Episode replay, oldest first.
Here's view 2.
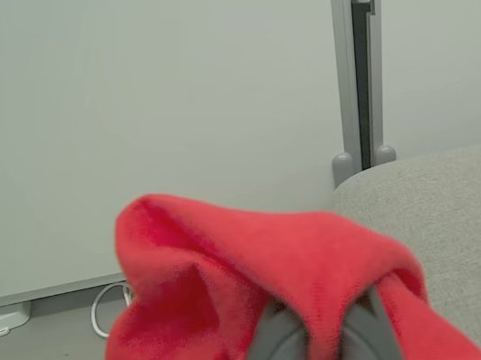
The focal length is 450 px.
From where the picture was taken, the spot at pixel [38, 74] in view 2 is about 27.9 in away.
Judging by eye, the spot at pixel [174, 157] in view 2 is 30.4 in from the camera.
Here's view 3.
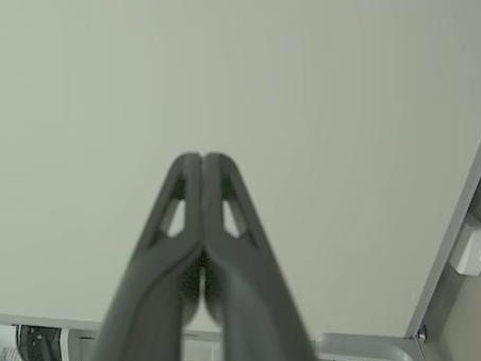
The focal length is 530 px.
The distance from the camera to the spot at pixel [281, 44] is 27.6 in.
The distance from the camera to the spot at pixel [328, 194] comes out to 33.2 in.
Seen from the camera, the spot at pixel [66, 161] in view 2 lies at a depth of 30.4 in.
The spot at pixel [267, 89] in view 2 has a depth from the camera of 28.5 in.
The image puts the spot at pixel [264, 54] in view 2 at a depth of 27.5 in.
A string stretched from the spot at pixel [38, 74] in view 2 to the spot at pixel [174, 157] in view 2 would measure 8.6 in.
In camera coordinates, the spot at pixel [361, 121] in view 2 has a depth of 30.3 in.
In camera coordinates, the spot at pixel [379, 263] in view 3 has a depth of 36.6 in.
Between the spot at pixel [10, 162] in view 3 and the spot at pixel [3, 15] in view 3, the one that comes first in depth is the spot at pixel [3, 15] in view 3.
